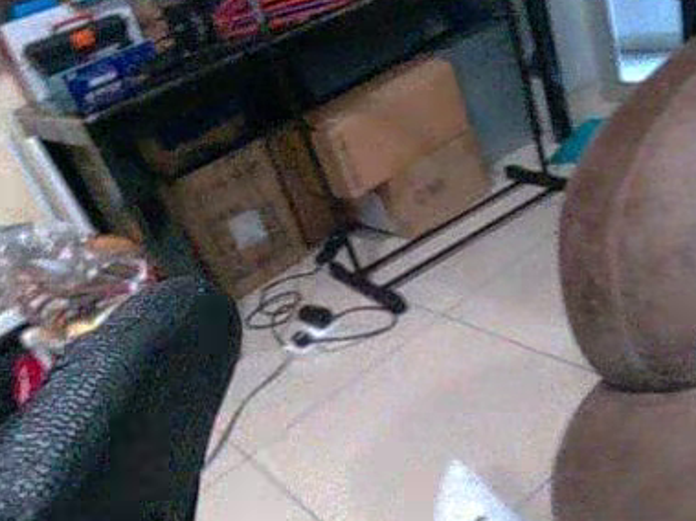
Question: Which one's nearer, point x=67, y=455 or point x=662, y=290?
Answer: point x=67, y=455

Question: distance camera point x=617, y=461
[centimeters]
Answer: roughly 68.6 cm

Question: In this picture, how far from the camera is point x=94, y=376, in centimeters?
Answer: roughly 7.3 cm

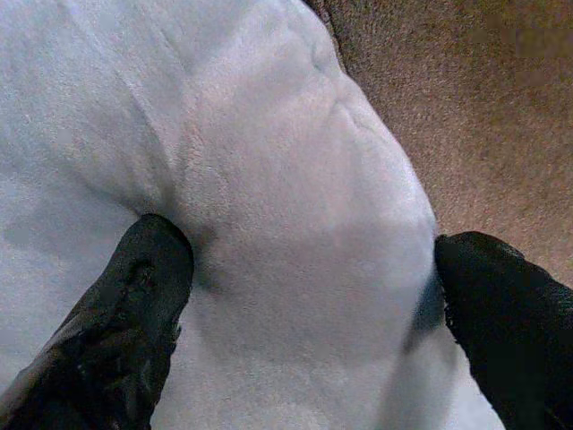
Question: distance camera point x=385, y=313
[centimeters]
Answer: roughly 9.2 cm

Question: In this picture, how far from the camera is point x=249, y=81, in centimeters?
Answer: roughly 8.1 cm

